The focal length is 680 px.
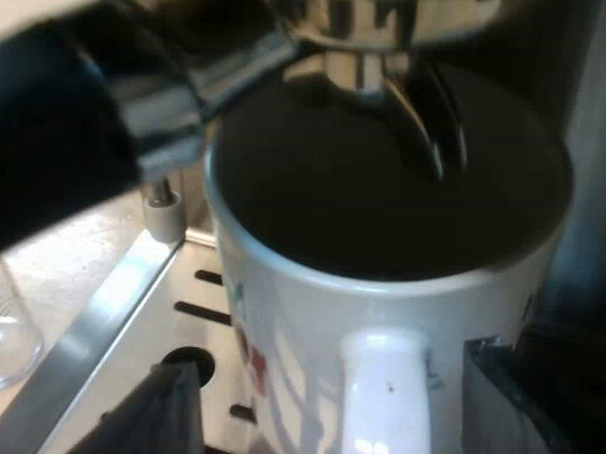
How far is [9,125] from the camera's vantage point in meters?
0.090

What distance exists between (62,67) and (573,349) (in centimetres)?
19.3

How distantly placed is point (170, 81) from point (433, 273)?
0.065 meters

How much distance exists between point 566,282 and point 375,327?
0.342ft

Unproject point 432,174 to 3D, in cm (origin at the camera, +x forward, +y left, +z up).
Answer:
(14.3, -2.7, 1.1)

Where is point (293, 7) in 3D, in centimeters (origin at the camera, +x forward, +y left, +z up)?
(10.2, 0.1, 3.3)

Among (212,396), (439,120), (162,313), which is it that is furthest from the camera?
(162,313)

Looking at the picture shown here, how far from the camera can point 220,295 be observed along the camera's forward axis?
252 millimetres

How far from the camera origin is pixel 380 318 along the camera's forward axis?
0.136 m

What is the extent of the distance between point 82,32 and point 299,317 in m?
0.073

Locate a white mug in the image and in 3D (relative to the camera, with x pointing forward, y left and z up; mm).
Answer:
(324, 302), at (137, -4, -15)

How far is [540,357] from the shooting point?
0.746ft

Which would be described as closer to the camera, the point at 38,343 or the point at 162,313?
the point at 162,313

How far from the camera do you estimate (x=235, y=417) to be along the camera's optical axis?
0.217 meters

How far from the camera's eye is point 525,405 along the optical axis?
3.59 inches

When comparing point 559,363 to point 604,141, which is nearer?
point 604,141

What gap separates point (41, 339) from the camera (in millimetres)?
299

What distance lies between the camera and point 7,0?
1.781 feet
